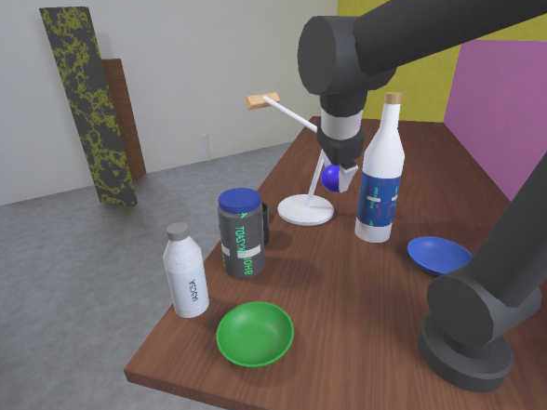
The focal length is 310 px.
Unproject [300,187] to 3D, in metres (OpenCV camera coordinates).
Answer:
(0.079, -0.053, 0.911)

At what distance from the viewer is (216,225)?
2344 millimetres

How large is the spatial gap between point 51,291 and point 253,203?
1812mm

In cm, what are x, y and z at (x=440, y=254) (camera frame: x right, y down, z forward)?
(33.5, 9.8, 61.3)

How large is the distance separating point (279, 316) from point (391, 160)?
0.34 meters

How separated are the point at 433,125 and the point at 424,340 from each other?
137.1 centimetres

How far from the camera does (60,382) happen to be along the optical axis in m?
1.30

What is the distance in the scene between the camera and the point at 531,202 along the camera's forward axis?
275 millimetres

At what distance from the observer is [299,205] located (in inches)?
30.47

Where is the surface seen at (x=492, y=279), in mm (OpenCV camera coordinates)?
(233, 79, 324)

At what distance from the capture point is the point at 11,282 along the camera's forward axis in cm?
184.3

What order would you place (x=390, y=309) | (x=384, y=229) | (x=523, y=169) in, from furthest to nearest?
(x=523, y=169) > (x=384, y=229) > (x=390, y=309)

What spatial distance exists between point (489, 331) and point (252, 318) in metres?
0.31

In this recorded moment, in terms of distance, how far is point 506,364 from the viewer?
1.228ft

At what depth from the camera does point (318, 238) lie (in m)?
0.68

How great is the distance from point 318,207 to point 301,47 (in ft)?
1.46

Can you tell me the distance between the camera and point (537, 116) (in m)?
0.73

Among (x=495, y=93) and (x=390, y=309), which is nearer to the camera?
(x=390, y=309)

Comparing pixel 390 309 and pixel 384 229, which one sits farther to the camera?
pixel 384 229

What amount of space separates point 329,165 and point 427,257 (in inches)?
10.51

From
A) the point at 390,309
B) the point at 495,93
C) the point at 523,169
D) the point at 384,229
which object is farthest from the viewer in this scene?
the point at 495,93

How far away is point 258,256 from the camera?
1.824 feet
